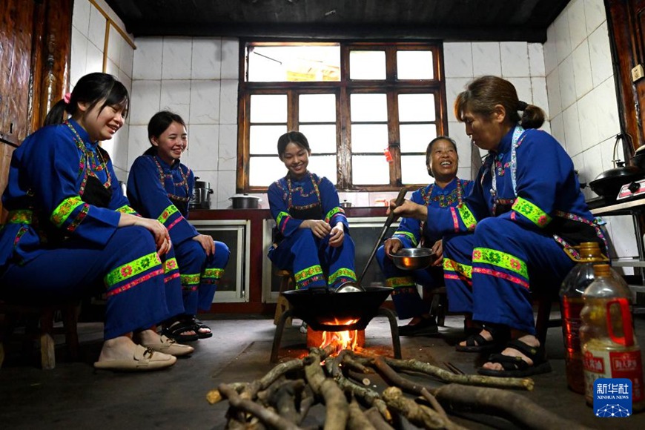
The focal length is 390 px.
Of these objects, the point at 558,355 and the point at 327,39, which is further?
the point at 327,39

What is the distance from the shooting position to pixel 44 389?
1.25 meters

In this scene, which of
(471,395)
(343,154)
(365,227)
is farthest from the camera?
(343,154)

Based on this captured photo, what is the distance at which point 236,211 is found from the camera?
11.7 ft

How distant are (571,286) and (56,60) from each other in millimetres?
3588

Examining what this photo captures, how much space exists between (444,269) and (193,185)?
164cm

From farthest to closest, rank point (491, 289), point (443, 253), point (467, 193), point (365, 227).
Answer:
point (365, 227) > point (467, 193) > point (443, 253) > point (491, 289)

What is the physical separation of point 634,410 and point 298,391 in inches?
31.1

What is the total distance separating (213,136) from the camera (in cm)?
430

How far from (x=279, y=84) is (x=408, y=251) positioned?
3.05 metres

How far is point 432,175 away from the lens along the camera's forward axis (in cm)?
257

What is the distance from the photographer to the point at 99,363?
56.1 inches

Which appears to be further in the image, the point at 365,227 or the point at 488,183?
the point at 365,227

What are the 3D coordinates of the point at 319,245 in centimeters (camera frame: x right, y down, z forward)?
(-2, 19, 241)

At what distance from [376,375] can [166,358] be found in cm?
81

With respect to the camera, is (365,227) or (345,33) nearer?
(365,227)

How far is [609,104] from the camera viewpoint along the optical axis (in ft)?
11.0

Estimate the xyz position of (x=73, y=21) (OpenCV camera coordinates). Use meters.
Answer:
(-2.06, -1.60, 3.22)

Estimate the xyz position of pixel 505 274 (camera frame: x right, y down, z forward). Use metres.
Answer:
(0.64, 0.21, 1.36)

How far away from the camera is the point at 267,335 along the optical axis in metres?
2.37

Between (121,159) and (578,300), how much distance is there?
4.18 metres

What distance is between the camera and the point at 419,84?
4453mm

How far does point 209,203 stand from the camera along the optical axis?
12.6 feet
